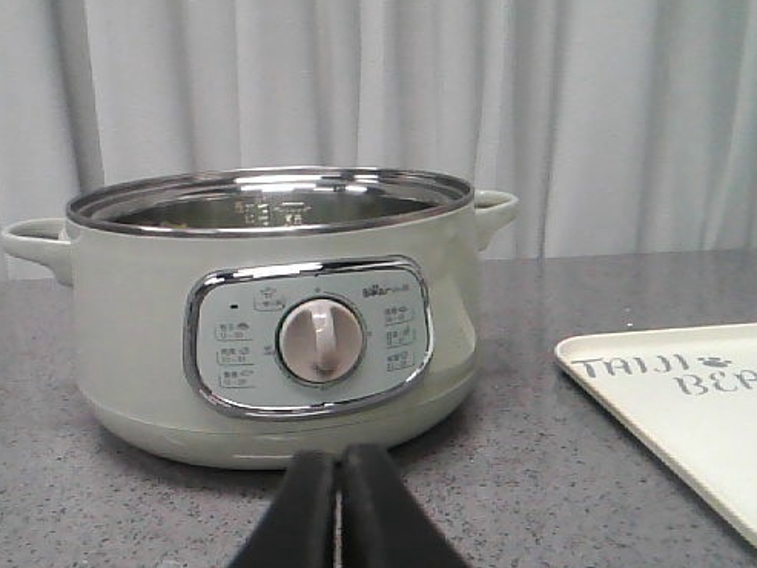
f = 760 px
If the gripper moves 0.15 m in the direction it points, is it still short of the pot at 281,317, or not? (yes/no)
Yes

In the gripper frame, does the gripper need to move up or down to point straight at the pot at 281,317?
Down

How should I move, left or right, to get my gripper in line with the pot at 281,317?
Left

